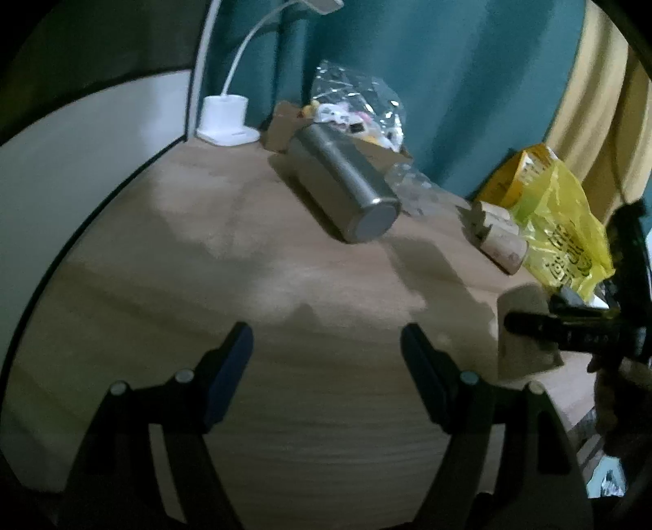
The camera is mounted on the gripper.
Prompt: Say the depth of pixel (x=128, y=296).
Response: 14.3cm

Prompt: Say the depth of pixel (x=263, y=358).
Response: 15.2cm

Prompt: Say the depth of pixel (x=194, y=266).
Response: 18.4cm

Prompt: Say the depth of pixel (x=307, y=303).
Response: 19.6cm

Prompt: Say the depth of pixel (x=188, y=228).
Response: 20.9cm

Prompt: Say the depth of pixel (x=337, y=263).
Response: 24.0cm

